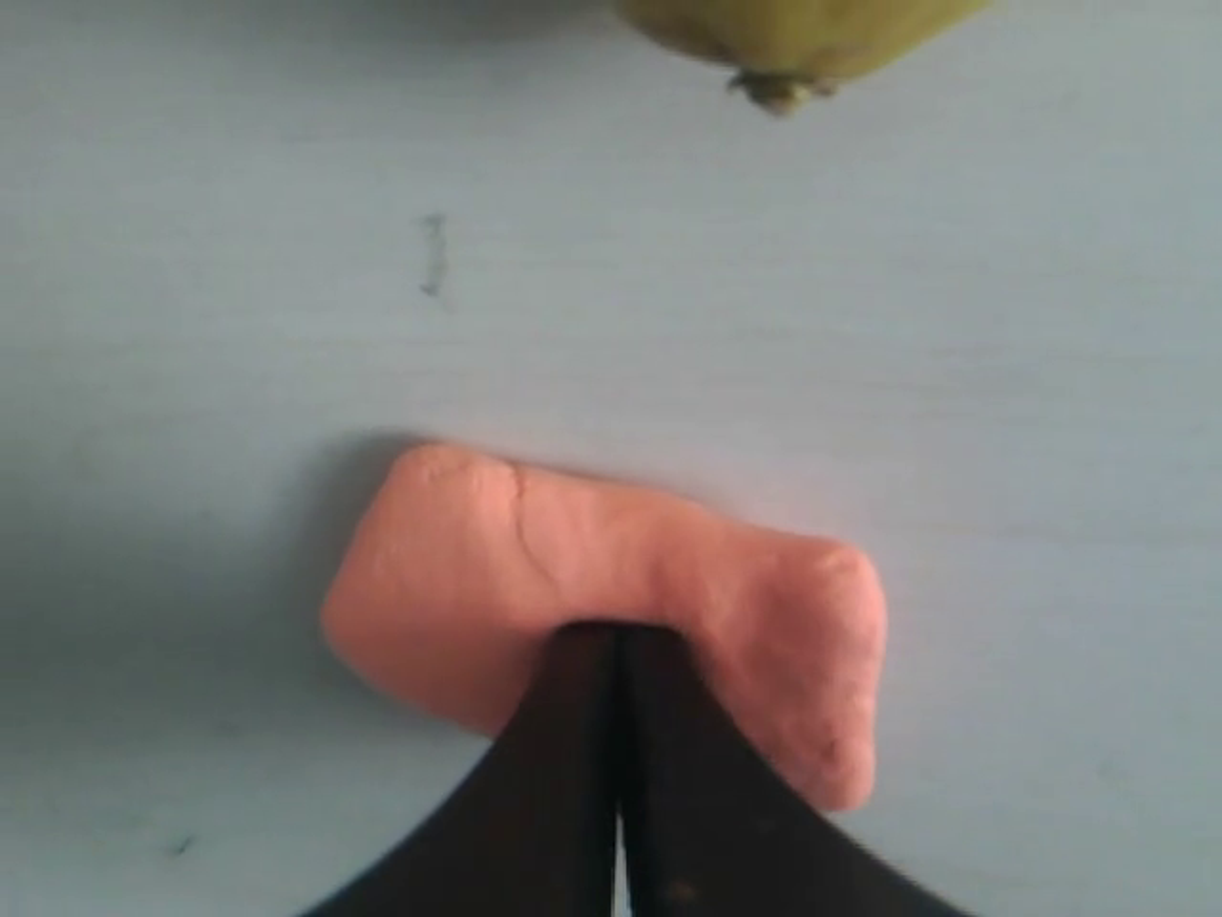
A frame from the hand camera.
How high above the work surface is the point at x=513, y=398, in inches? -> 0.0
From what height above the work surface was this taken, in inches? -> 4.0
